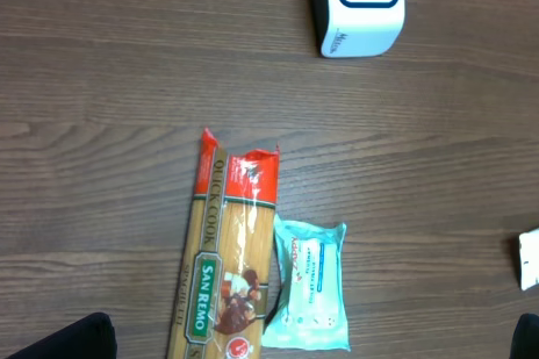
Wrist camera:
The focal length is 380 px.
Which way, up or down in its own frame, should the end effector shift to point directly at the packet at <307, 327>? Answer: down
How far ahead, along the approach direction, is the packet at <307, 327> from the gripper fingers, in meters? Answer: 0.199
